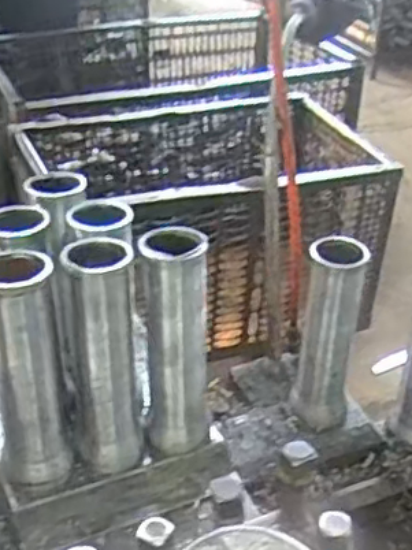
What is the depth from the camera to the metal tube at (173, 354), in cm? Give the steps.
Edges: (172, 225), (176, 455)
Physical size across the line of sight ≈ 18.7 cm
Size in the image = √((176 − 172)² + (455 − 225)²) = 230 px
Focal length ≈ 790 px
Distance = focal length × physical size ÷ size in the image = 790 × 18.7 ÷ 230 = 64.2 cm
